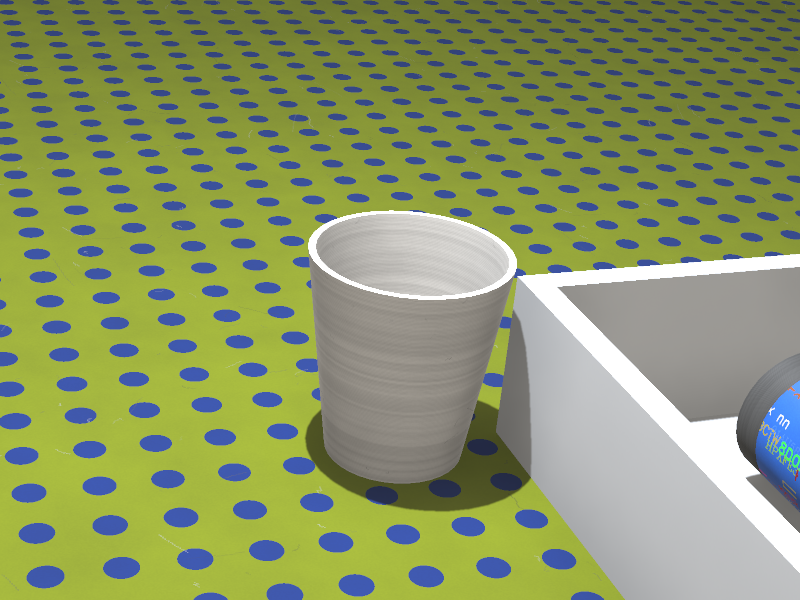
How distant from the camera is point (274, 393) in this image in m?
0.67

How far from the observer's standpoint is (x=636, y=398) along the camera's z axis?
53.8 cm

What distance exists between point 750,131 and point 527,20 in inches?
10.69

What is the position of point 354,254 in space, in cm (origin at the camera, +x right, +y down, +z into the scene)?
(-1.9, -1.9, 62.8)

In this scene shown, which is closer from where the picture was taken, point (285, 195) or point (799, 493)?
point (799, 493)

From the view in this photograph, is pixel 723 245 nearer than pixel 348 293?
No

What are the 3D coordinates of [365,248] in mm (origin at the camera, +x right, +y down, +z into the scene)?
(-14, -22, 631)

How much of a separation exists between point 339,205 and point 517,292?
0.26 meters

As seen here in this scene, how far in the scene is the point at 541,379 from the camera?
60.7cm

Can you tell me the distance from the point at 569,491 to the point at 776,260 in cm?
15.1

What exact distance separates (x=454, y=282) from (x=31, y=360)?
194mm

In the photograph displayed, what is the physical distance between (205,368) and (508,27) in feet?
2.06

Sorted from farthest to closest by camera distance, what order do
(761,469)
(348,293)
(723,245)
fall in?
(723,245) → (761,469) → (348,293)

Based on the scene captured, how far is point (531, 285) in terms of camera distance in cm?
61.4

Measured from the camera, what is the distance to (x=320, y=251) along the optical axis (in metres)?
0.60

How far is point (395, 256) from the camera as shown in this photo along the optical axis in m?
0.64

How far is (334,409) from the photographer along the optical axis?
23.84 inches

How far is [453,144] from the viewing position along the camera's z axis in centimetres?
97.1

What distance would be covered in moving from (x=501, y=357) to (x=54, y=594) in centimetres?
26.4

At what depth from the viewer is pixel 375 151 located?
3.105ft

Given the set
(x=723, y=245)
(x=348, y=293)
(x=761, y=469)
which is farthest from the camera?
(x=723, y=245)

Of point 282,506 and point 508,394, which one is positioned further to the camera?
point 508,394

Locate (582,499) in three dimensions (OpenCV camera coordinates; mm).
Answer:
(70, 77, 581)
